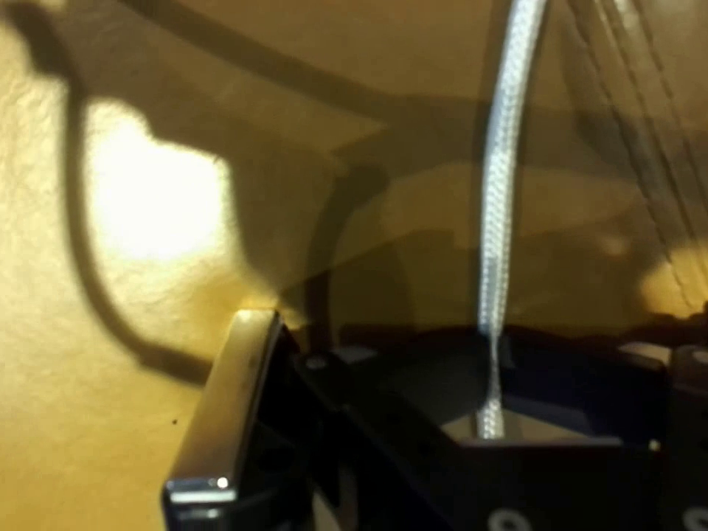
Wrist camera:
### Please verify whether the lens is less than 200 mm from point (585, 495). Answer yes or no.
Yes.

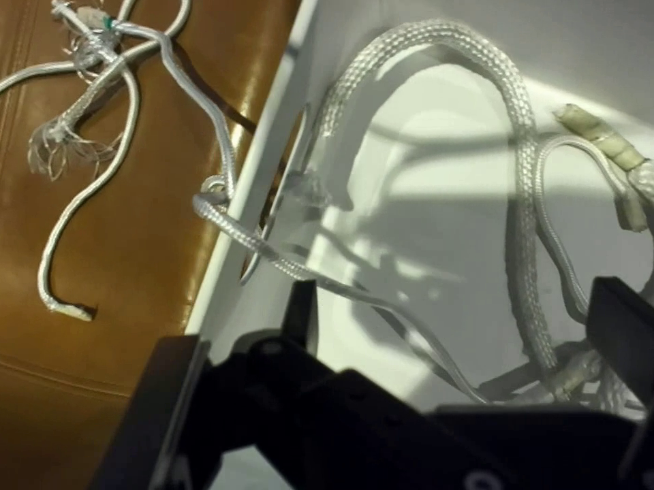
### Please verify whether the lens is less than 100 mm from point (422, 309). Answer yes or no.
No.

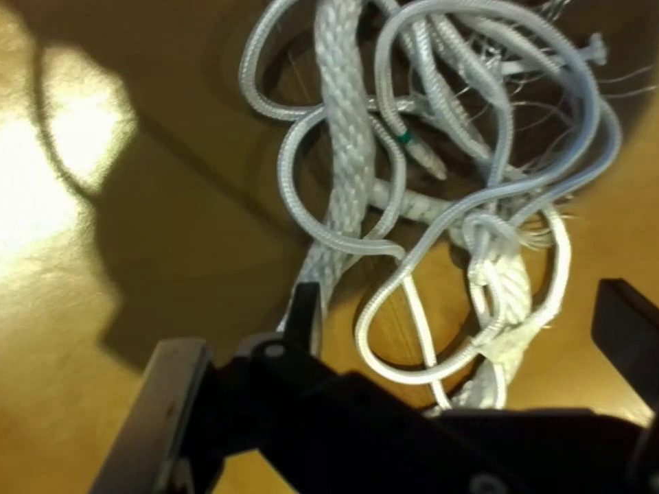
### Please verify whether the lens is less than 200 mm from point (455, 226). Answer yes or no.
No.

